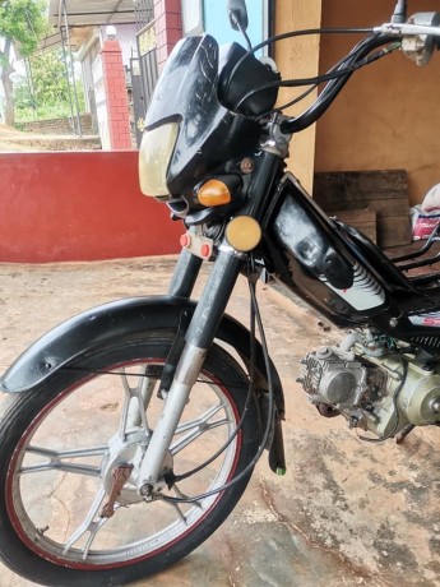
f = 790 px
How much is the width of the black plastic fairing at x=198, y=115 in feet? 0.7
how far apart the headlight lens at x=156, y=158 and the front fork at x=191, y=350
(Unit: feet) 1.1
